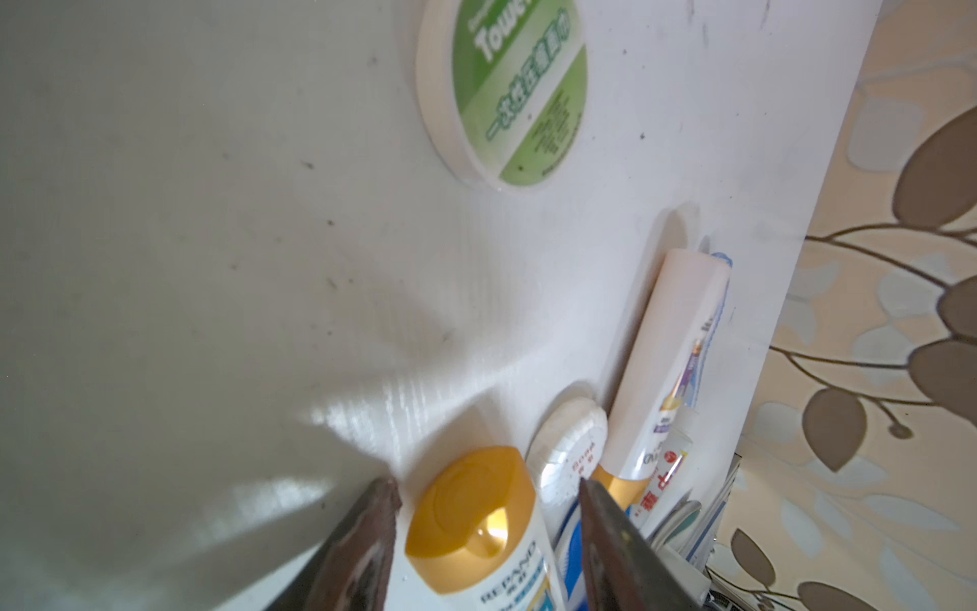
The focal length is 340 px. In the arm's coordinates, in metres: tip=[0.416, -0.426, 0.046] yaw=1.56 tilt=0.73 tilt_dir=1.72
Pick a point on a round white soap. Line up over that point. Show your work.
Round white soap: at (573, 444)
Where the gripper would land: (450, 459)
Offset right in the picture ≈ 0.052 m
Offset up in the picture ≈ -0.018 m (measured in the arm's xy plane; from this camera angle, the point appears above the landing spot)
Picture right, in the arm's axes = (cos(yaw), sin(yaw)) = (cos(1.56), sin(1.56)) = (0.011, 1.000)
Picture up, in the arm's axes = (-sin(yaw), cos(yaw)) = (-1.000, 0.011)
Move = offset right · picture right + offset up · picture up = 0.052 · (0.011, 1.000) + (-0.018) · (-1.000, 0.011) = (0.019, 0.052) m
Goal = tip + move = (0.416, -0.426) + (0.019, 0.052) = (0.435, -0.374) m
Length of the move = √(0.019² + 0.052²) = 0.055 m
Lined up before the move (within 0.02 m)? 0.055 ≥ 0.02, so no
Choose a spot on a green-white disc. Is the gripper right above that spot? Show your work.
Green-white disc: at (521, 90)
Where the gripper would land: (450, 459)
Offset right in the picture ≈ 0.015 m
Offset up in the picture ≈ 0.095 m
Picture right, in the arm's axes = (cos(yaw), sin(yaw)) = (cos(1.56), sin(1.56)) = (0.011, 1.000)
Picture up, in the arm's axes = (-sin(yaw), cos(yaw)) = (-1.000, 0.011)
Move = offset right · picture right + offset up · picture up = 0.015 · (0.011, 1.000) + 0.095 · (-1.000, 0.011) = (-0.095, 0.016) m
Goal = tip + move = (0.416, -0.426) + (-0.095, 0.016) = (0.321, -0.410) m
Length of the move = √((-0.095)² + 0.016²) = 0.096 m
Lined up (within 0.02 m)? 0.096 ≥ 0.02, so no
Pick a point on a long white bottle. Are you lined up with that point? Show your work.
Long white bottle: at (671, 359)
Where the gripper would land: (450, 459)
Offset right in the picture ≈ 0.100 m
Offset up in the picture ≈ 0.006 m
Picture right, in the arm's axes = (cos(yaw), sin(yaw)) = (cos(1.56), sin(1.56)) = (0.011, 1.000)
Picture up, in the arm's axes = (-sin(yaw), cos(yaw)) = (-1.000, 0.011)
Move = offset right · picture right + offset up · picture up = 0.100 · (0.011, 1.000) + 0.006 · (-1.000, 0.011) = (-0.005, 0.100) m
Goal = tip + move = (0.416, -0.426) + (-0.005, 0.100) = (0.411, -0.326) m
Length of the move = √((-0.005)² + 0.100²) = 0.100 m
Lined up (within 0.02 m)? 0.100 ≥ 0.02, so no
